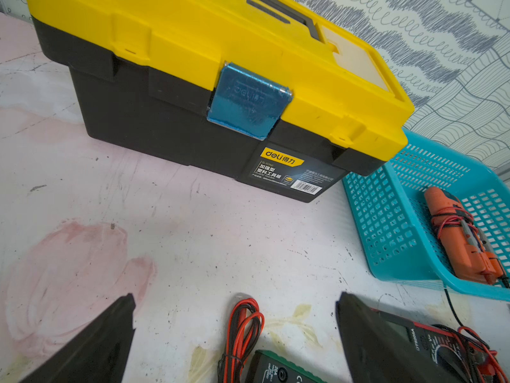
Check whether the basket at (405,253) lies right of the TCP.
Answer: yes
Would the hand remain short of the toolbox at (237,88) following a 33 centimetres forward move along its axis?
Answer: no
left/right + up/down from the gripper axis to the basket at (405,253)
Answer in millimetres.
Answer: The in-plane displacement from the gripper axis to the basket at (405,253) amounts to 206 millimetres right and 99 millimetres down.
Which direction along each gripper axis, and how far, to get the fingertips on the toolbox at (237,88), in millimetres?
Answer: Shift 1 millimetre to the right, 75 millimetres up and 139 millimetres forward.
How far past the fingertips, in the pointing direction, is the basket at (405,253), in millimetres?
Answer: 137 millimetres or so.
